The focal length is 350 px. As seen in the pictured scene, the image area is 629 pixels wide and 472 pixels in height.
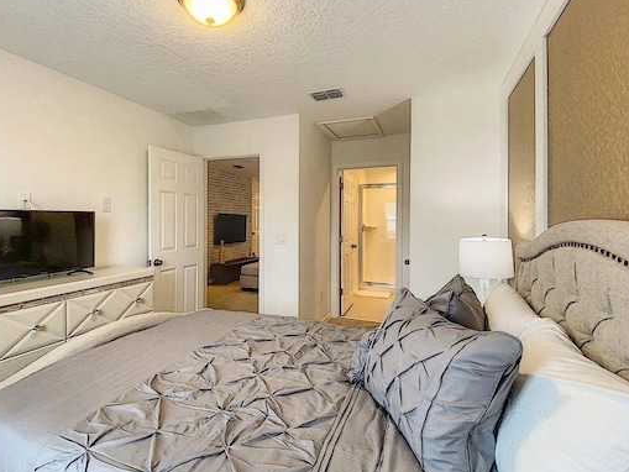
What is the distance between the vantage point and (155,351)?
162 centimetres

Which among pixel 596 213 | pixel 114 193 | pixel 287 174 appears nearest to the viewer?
pixel 596 213

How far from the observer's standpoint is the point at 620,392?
71 cm

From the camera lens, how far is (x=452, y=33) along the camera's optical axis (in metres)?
2.33

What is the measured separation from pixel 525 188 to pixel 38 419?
2.82 m

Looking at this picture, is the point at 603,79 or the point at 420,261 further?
the point at 420,261

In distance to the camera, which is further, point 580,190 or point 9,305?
point 9,305

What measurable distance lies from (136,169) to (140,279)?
122 centimetres

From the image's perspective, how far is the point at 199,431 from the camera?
3.32ft

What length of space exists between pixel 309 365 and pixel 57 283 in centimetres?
187

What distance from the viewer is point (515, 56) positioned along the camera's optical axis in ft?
8.72

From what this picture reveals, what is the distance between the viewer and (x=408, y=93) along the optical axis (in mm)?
3334

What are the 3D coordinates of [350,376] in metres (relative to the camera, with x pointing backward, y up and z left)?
(-1.42, -0.57, -0.14)

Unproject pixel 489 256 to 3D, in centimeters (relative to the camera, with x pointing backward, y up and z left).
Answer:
(-221, -13, -105)

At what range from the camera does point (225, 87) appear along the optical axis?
9.93ft

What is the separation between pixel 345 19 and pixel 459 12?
647 millimetres

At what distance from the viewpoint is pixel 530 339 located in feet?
3.61

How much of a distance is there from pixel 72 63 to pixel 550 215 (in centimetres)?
333

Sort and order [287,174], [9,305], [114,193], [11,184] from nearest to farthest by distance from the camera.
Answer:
[9,305] → [11,184] → [114,193] → [287,174]

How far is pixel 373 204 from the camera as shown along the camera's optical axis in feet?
25.9

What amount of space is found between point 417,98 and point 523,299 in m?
2.42

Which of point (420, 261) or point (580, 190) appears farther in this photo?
point (420, 261)

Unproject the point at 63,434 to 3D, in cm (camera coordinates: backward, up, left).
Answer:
(-96, -59, 75)
